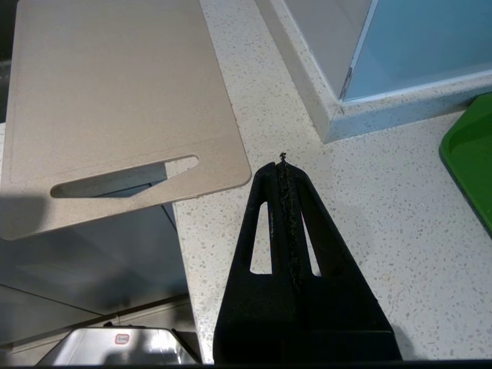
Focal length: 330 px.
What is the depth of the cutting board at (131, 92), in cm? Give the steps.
True span ≈ 25.1 cm
Edges: (5, 122), (220, 72)
Span in the image = √((220 − 5)² + (122 − 72)²) = 221 px
Distance = focal length × true span ÷ span in the image = 330 × 25.1 ÷ 221 = 37.5 cm
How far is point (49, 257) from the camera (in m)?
0.507
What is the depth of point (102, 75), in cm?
40.4
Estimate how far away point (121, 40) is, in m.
0.432
